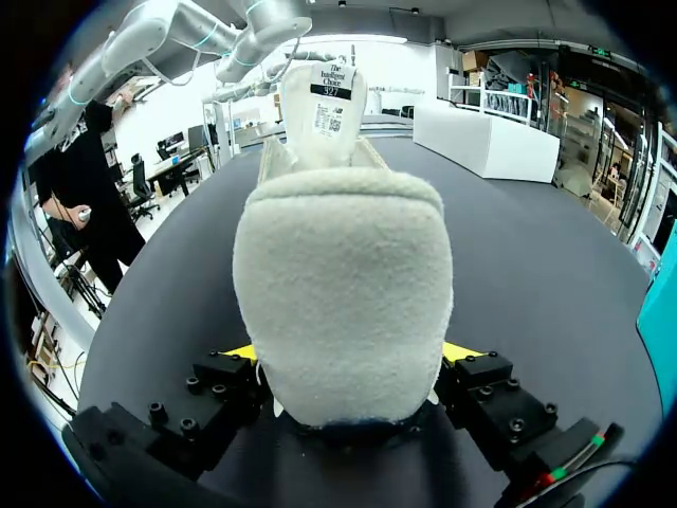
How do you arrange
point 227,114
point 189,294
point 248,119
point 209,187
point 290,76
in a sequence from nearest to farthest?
point 290,76, point 189,294, point 209,187, point 227,114, point 248,119

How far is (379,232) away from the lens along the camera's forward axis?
0.051 metres

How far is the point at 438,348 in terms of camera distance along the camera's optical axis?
2.54 inches

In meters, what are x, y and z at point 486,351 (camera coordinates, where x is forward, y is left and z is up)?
(0.129, -0.094, -0.065)

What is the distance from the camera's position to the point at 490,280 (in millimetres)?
180

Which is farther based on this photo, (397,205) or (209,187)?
(209,187)

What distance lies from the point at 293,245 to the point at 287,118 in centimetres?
13.7

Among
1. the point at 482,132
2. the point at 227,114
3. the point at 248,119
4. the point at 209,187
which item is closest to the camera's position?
the point at 482,132

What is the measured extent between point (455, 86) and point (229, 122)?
13.921 feet

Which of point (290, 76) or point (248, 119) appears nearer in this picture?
point (290, 76)

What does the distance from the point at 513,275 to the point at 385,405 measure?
194 mm

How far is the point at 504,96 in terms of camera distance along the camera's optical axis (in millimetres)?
2114

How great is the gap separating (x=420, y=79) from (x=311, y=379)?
4.796 m

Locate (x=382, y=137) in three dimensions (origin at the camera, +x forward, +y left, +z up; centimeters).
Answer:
(75.2, -10.7, 47.2)

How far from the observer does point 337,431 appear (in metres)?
0.064

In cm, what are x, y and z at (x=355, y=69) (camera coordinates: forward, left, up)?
(10.9, -0.1, 12.9)

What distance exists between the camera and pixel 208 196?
398 millimetres

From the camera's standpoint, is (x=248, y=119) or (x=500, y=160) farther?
(x=248, y=119)

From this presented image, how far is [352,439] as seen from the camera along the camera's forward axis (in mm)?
65

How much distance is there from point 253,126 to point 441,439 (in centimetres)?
457.7

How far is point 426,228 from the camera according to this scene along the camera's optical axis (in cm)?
5.3

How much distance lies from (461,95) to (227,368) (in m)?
5.232

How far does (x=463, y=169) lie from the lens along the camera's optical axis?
435 mm
